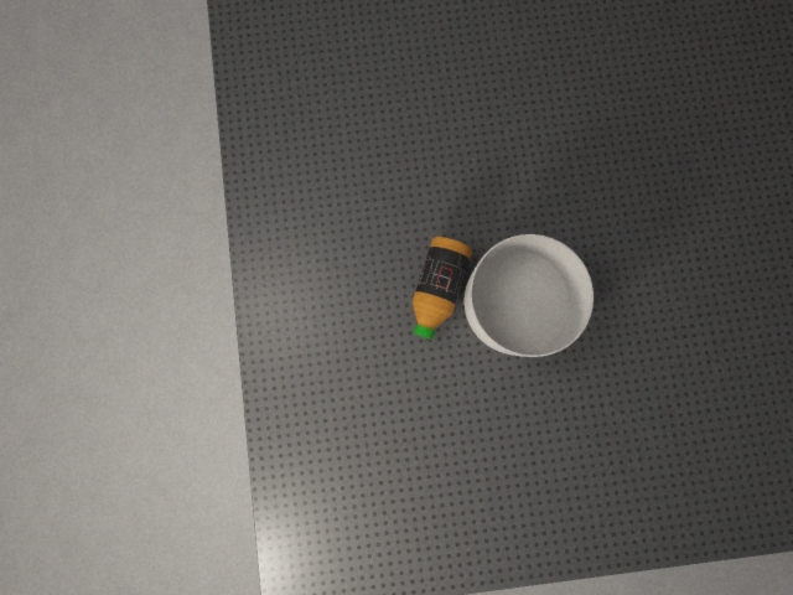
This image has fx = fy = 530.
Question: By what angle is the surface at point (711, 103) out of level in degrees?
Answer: 0

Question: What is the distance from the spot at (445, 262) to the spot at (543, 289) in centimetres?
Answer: 16.7

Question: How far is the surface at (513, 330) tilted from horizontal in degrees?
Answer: 0

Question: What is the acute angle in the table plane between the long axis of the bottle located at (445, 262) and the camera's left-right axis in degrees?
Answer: 72

